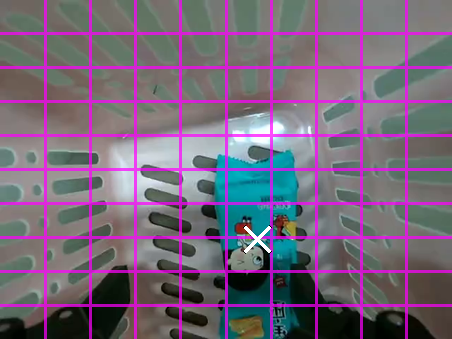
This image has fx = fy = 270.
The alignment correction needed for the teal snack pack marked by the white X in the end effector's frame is 1.1 inches right and 0.5 inches up.
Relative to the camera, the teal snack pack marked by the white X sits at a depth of 6.5 inches.
